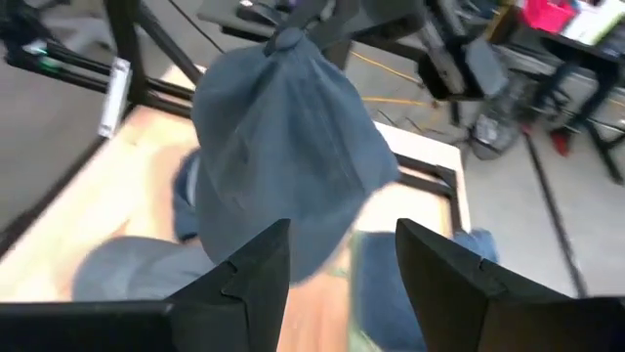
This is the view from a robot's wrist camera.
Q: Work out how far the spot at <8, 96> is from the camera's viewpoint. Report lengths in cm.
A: about 164.9 centimeters
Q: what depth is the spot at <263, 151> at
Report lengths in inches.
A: about 7.1 inches
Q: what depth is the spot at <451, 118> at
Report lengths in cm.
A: about 246.4 centimeters
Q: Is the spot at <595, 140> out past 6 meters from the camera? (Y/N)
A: N
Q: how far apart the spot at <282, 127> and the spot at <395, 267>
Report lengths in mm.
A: about 270 millimeters
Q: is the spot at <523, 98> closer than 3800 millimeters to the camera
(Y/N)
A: Y
